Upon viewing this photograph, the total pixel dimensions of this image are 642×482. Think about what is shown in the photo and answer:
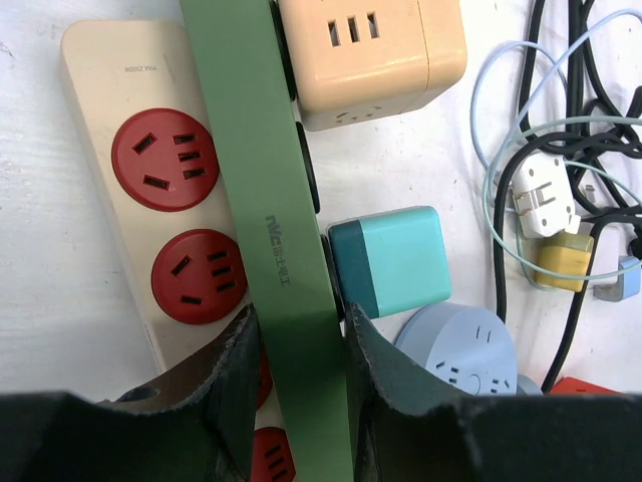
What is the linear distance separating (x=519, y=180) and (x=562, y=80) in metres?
0.12

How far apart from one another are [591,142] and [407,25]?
0.921 ft

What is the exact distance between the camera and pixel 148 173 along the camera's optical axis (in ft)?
0.44

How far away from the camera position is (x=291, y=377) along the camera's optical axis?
0.457 feet

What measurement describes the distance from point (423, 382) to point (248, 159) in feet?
0.28

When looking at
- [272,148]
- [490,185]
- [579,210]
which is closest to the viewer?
[272,148]

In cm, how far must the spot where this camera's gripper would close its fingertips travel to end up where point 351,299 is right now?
1.9

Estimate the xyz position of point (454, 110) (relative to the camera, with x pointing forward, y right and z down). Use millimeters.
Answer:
(268, 88, -92)

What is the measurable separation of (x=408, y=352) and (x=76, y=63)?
0.684 ft

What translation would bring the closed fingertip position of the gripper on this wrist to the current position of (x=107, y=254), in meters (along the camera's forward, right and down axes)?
(0.008, -0.080, -0.020)

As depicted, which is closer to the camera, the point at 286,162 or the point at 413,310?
the point at 286,162

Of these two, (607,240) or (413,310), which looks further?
(607,240)

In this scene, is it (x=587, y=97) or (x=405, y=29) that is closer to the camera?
(x=405, y=29)

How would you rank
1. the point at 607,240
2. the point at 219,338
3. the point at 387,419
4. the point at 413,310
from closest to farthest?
the point at 387,419, the point at 219,338, the point at 413,310, the point at 607,240

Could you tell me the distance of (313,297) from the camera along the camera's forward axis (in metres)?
0.14

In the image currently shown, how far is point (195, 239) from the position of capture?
0.14 metres

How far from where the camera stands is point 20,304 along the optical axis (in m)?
0.14

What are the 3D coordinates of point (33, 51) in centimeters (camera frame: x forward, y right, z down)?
(14.0, -10.6, -6.9)

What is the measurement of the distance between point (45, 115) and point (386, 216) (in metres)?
0.13

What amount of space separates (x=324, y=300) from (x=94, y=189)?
10.1 cm

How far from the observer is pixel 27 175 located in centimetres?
14.1

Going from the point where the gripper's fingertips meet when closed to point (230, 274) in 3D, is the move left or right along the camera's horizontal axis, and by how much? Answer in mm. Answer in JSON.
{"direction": "left", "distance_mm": 30}

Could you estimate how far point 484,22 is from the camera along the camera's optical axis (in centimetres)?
28.0

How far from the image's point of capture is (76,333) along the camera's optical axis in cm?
15.1

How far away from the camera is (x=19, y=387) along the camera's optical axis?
0.14 meters

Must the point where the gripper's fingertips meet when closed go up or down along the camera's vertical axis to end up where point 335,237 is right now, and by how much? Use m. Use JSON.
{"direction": "up", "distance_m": 0.027}

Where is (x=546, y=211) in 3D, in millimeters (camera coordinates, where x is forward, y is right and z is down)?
(302, 170, -26)
